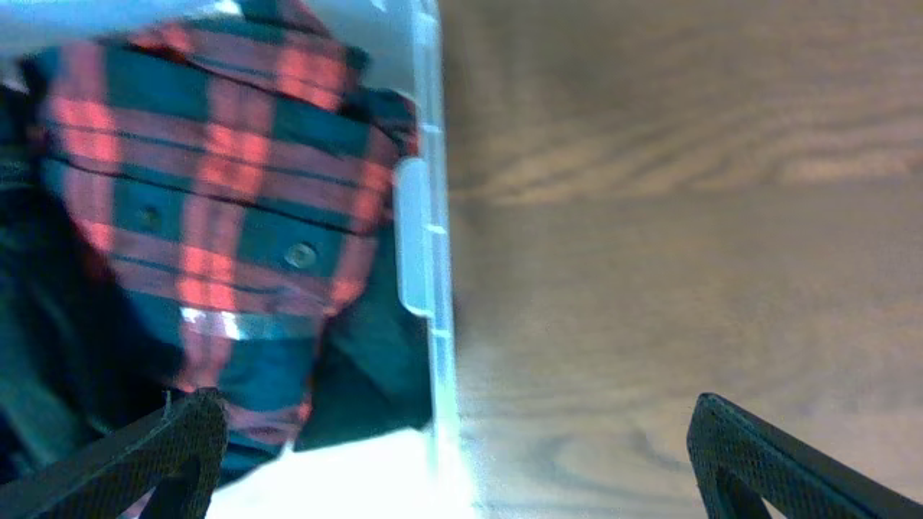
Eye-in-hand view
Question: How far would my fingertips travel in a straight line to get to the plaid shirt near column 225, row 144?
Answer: Approx. 0.190m.

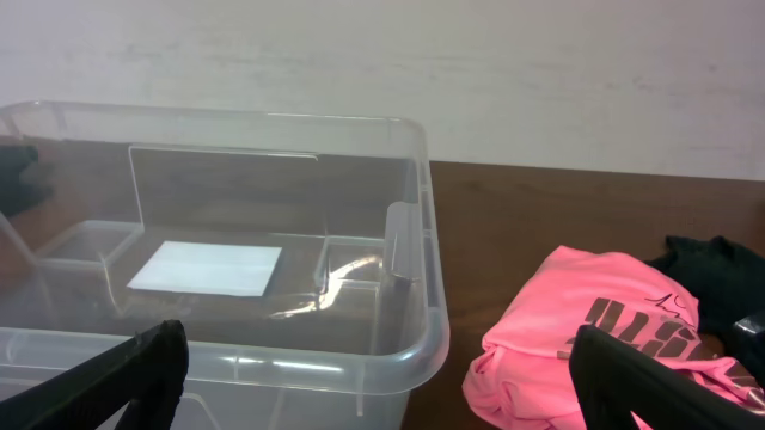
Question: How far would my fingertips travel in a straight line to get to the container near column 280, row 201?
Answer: Approx. 0.318m.

